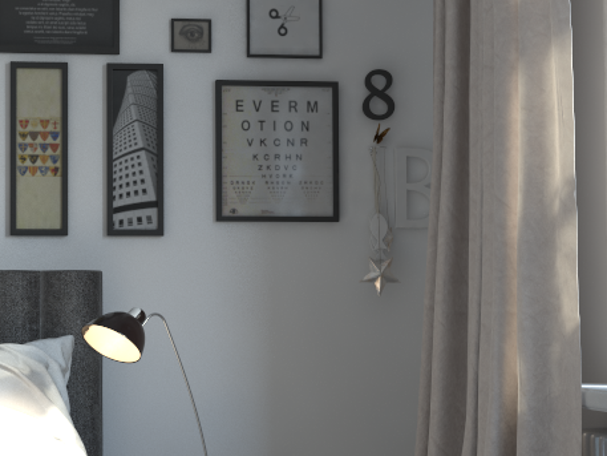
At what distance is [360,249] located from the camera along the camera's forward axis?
3.52 meters

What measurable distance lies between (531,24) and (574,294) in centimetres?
60

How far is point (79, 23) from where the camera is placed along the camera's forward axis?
343 centimetres

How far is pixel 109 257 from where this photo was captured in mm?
3391

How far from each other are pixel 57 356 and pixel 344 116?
1.12 metres

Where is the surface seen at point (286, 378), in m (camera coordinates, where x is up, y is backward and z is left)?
(-0.44, -3.44, 0.05)

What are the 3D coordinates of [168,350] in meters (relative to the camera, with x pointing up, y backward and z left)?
(-0.36, -3.39, 0.39)

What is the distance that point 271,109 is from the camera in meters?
3.50

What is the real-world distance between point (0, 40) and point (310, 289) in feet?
3.78

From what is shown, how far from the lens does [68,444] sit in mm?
2864

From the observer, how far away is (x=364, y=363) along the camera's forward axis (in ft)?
11.4

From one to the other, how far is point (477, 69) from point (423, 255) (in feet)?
2.35

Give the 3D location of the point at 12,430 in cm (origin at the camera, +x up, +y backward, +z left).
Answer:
(-49, -283, 71)

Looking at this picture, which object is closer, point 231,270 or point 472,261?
point 472,261

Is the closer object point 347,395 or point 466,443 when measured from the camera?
point 466,443

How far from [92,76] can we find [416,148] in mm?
979

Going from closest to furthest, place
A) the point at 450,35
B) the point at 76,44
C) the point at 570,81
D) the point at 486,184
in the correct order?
the point at 570,81 < the point at 486,184 < the point at 450,35 < the point at 76,44

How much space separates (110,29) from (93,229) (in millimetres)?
584

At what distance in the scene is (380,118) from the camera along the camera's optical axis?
3.54 meters

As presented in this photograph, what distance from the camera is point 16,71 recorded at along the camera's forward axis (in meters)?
3.39

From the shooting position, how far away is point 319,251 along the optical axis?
3.49 meters

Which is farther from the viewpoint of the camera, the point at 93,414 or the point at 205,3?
the point at 205,3

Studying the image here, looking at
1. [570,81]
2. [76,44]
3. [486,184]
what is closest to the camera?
[570,81]
